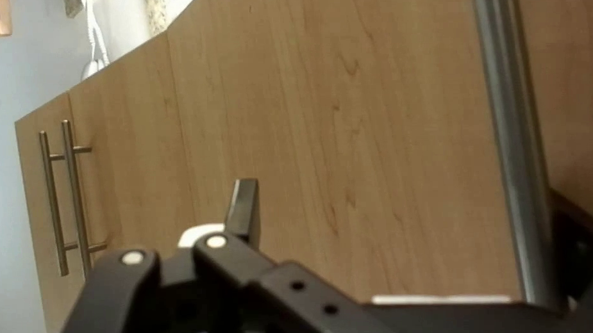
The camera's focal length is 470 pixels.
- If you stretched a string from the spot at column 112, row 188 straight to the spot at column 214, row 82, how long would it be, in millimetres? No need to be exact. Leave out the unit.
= 257
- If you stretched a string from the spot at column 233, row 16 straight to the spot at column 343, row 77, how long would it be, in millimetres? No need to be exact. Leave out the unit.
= 127
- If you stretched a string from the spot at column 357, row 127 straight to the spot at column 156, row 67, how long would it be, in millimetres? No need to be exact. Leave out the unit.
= 265
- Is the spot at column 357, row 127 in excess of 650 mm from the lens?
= No
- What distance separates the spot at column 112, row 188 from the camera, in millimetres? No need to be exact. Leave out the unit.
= 581
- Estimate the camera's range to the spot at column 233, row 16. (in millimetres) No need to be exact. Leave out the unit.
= 373
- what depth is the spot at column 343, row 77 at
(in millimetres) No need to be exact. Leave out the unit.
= 299
